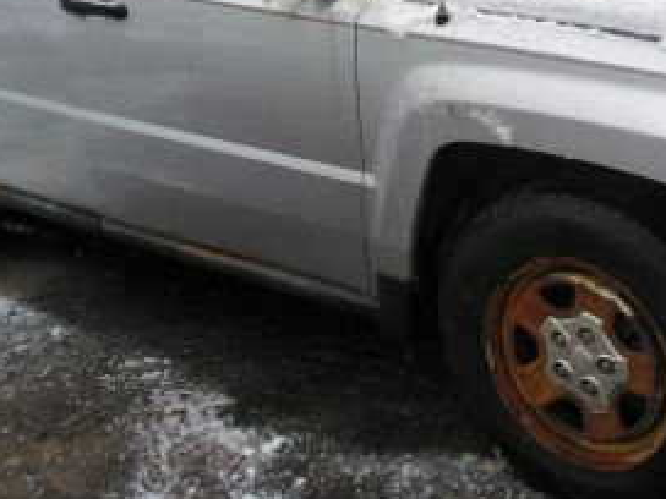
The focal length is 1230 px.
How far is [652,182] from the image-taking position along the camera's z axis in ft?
8.28

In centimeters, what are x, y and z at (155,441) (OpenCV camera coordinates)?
(-48, 53, 355)

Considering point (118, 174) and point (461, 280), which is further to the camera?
point (118, 174)

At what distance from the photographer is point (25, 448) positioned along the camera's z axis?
11.9 ft

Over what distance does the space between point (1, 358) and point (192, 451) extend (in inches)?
38.9

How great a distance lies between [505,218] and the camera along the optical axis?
276 cm

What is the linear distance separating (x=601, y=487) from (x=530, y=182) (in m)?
0.73

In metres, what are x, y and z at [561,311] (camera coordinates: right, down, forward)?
(0.52, 0.14, 2.80)

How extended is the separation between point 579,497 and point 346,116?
3.55 feet

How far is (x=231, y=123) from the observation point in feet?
11.0

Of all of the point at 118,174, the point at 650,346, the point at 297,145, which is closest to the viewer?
the point at 650,346

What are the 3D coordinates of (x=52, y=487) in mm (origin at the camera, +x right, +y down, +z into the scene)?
(-724, 620, 3406)

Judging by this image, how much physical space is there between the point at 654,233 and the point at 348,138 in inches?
34.0

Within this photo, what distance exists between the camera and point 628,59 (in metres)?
2.46

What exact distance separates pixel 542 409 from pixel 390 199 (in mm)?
628

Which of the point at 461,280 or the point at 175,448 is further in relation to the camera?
the point at 175,448

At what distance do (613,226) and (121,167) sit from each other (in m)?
1.73

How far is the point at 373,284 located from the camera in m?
3.23

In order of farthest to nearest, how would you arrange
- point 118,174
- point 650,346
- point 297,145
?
point 118,174
point 297,145
point 650,346

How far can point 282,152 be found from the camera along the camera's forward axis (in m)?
3.24

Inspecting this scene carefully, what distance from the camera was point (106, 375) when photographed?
13.0 feet

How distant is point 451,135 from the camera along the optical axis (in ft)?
9.12

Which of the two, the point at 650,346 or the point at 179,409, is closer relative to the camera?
the point at 650,346
